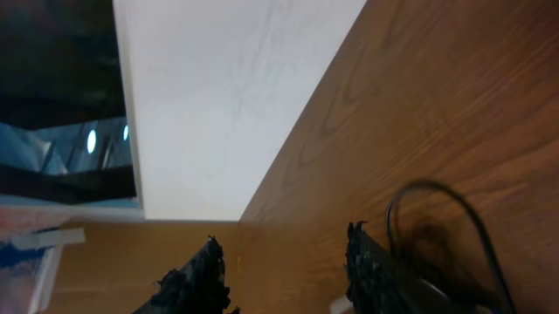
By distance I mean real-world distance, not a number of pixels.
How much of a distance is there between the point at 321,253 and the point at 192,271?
466mm

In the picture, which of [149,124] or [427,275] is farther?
[149,124]

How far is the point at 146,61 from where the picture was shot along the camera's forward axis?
49.3cm

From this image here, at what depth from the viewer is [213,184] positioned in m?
0.874

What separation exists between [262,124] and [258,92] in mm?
100

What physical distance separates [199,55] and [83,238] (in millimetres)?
815

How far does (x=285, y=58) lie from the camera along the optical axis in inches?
20.21

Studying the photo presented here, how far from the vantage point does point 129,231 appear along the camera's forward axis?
0.993 m

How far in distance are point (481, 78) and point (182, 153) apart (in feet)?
2.094

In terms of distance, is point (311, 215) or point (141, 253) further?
point (141, 253)

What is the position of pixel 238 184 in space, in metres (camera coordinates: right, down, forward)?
(-0.122, 0.091, 0.888)

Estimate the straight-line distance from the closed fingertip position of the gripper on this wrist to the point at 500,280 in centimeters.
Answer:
23.6

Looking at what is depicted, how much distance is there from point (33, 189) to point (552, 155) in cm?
119.2

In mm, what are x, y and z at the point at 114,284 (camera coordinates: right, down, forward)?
(-515, 411, 892)

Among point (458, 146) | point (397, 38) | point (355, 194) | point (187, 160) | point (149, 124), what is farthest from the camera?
point (187, 160)

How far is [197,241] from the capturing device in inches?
41.33

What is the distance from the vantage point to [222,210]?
1041mm

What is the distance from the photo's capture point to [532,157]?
216 mm

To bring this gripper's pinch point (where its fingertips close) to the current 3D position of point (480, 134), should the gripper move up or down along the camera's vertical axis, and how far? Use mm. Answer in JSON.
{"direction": "up", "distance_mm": 54}

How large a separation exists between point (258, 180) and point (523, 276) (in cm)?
70.8

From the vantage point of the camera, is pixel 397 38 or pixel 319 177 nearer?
pixel 397 38

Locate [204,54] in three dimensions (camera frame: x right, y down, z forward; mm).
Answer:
(-126, -176, 493)

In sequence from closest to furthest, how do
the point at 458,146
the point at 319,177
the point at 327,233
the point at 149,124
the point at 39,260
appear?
the point at 458,146
the point at 327,233
the point at 319,177
the point at 149,124
the point at 39,260

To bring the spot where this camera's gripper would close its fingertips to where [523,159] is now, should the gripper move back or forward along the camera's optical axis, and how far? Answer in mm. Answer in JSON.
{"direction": "forward", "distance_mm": 127}

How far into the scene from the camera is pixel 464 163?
267 millimetres

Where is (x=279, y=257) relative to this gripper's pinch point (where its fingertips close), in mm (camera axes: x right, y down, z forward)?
(7, 214, 594)

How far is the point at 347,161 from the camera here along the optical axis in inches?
17.83
